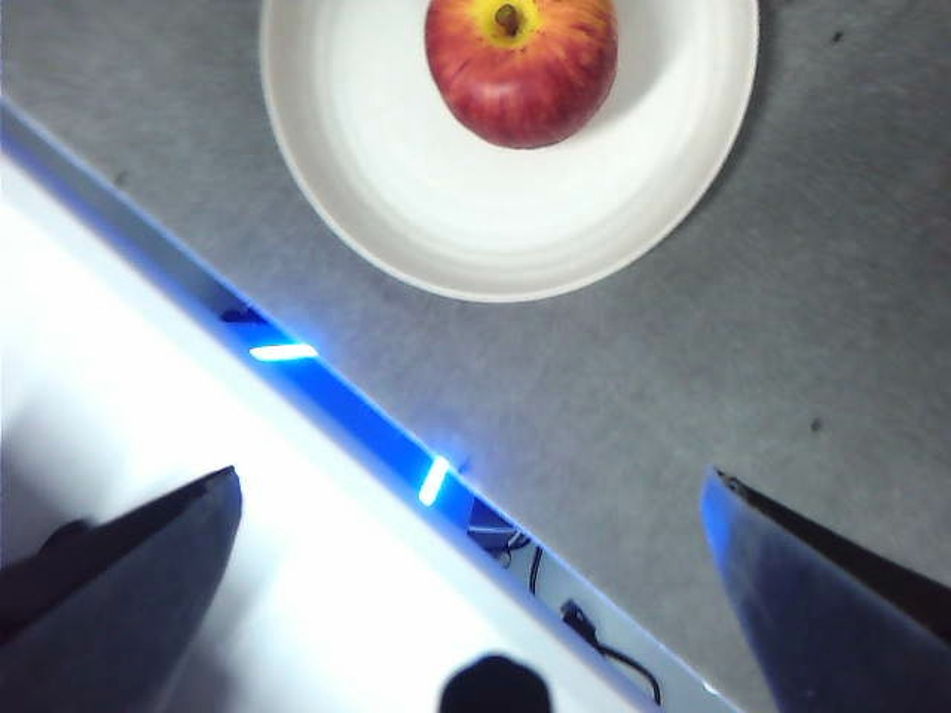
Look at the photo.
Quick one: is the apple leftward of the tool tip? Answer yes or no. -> No
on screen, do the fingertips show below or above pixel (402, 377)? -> Below
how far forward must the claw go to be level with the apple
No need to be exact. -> 5 in
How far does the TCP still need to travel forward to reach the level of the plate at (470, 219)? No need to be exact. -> 7 in
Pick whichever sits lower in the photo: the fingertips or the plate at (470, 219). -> The fingertips
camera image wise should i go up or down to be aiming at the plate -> Up
